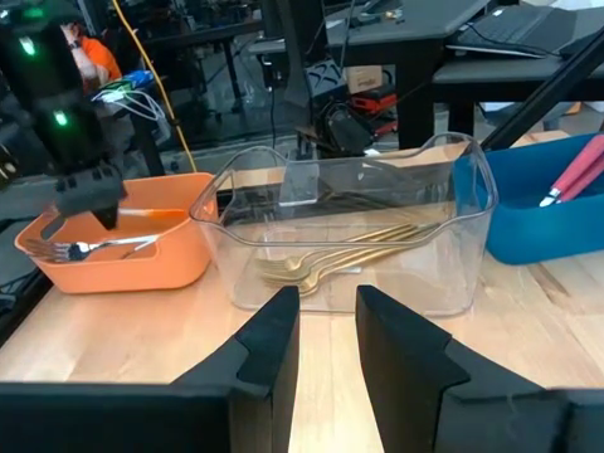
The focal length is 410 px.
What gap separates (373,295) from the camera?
0.326ft

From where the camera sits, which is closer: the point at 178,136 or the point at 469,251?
the point at 469,251

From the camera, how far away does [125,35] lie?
2.633 meters

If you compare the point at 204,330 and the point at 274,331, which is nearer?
the point at 274,331

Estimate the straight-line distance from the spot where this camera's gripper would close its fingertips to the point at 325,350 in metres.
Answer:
0.243

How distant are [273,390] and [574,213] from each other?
0.391 metres

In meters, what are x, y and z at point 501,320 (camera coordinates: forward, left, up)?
(0.340, -0.164, -0.078)

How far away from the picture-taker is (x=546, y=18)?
35.99 inches

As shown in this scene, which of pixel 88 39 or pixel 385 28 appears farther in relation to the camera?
pixel 88 39

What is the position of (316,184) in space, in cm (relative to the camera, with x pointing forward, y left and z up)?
(51.1, -1.7, 5.2)

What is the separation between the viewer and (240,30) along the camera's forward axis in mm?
3246

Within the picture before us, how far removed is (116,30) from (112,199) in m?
2.797

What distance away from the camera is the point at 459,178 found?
1.425ft

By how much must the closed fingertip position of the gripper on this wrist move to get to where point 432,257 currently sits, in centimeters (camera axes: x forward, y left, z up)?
(21.4, -9.6, -0.4)

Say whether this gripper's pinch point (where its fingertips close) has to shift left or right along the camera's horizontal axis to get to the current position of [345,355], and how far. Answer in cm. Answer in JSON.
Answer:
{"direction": "right", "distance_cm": 2.9}

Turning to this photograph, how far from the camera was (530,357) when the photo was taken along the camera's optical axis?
12.00 inches

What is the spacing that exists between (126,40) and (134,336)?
2.734 meters

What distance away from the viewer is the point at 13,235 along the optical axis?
2562mm

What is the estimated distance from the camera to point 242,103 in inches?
140.82

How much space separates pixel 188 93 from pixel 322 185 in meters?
3.236

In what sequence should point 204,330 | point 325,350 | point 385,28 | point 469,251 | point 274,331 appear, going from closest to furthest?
1. point 274,331
2. point 469,251
3. point 325,350
4. point 204,330
5. point 385,28

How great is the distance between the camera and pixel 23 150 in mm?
342

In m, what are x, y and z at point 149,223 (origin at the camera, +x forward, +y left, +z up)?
(0.535, 0.204, 0.004)

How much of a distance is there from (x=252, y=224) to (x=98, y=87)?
1886 mm

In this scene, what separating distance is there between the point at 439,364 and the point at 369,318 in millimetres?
26

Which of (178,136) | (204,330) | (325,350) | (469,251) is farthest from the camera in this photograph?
(178,136)

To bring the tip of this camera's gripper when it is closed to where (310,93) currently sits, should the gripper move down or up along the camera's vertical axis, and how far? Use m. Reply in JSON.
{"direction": "up", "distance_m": 0.166}
